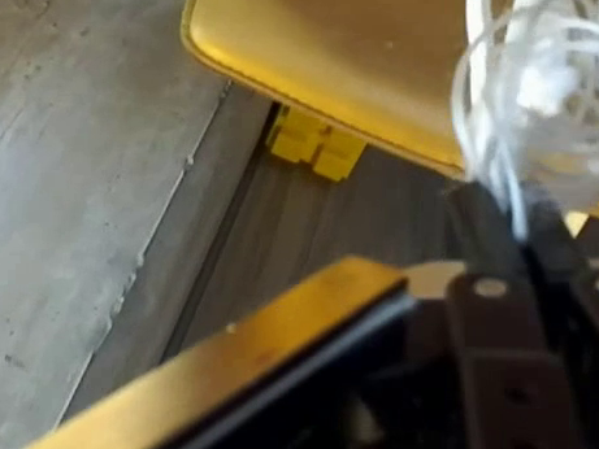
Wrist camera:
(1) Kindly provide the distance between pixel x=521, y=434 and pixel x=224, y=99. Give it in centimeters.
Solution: 68.5
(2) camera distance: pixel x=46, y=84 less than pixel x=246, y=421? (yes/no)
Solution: no
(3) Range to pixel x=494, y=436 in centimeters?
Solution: 9.1
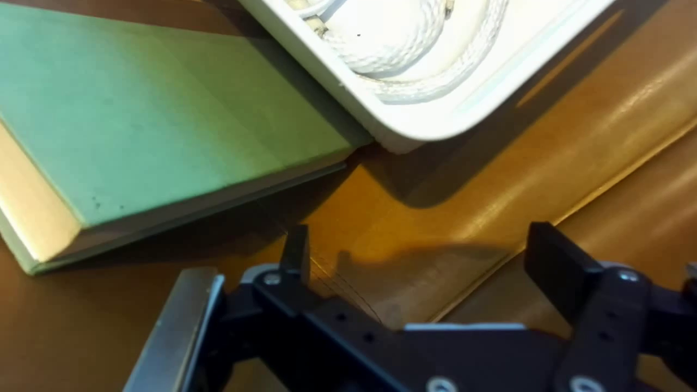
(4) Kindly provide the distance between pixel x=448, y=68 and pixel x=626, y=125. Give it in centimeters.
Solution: 12.9
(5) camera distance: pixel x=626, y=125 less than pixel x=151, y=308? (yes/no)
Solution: no
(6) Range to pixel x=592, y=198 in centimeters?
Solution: 27.9
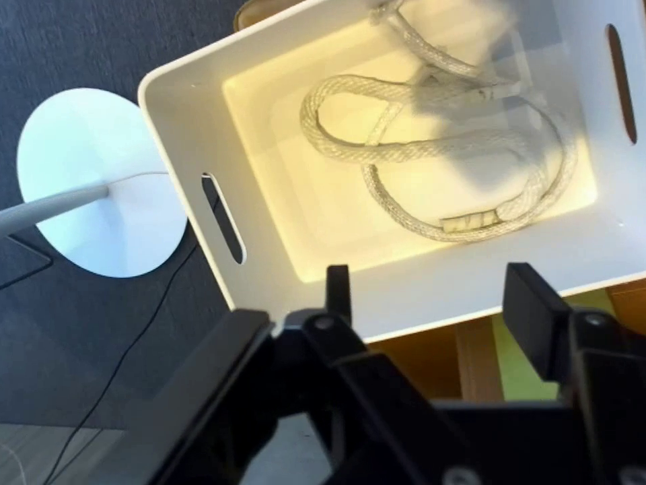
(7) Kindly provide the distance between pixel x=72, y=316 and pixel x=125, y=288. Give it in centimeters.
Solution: 25.4
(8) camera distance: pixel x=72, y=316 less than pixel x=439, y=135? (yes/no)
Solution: no
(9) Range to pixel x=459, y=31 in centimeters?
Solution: 49.5
